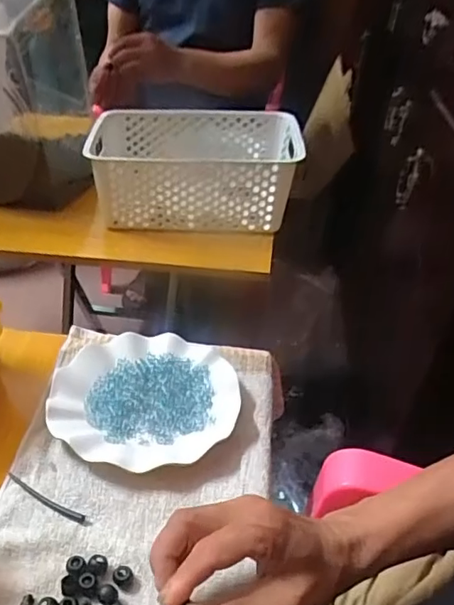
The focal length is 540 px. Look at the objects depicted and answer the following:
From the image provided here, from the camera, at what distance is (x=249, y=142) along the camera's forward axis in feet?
3.233

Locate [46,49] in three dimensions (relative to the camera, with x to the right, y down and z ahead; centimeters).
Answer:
(-29.3, -39.3, 91.8)

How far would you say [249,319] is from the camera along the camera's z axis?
1146 millimetres

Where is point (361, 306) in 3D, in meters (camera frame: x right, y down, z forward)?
(0.323, 0.023, 1.404)

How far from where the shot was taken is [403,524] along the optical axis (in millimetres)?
366

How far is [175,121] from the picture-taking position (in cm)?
94.1

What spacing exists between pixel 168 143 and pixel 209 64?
309 mm

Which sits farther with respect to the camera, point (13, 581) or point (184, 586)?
point (13, 581)

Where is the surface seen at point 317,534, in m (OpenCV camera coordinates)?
(0.059, 0.153, 0.344)

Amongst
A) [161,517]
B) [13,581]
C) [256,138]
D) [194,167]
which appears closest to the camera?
[13,581]

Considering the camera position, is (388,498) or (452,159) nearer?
(388,498)

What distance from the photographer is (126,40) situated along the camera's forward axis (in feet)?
3.743

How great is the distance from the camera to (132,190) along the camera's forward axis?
80.7 centimetres

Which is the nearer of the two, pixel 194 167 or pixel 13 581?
pixel 13 581

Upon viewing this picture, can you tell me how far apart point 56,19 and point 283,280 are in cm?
60.9

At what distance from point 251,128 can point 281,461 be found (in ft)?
1.878

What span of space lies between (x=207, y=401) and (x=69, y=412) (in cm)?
13.7

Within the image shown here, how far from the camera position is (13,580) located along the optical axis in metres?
0.366

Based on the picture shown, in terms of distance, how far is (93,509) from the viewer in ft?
1.394

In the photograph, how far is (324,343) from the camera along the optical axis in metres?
1.176

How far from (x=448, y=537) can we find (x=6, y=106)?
1.253m

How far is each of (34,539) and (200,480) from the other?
0.152 m

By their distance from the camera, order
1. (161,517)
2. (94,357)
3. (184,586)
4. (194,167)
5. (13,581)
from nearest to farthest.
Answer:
(184,586)
(13,581)
(161,517)
(94,357)
(194,167)
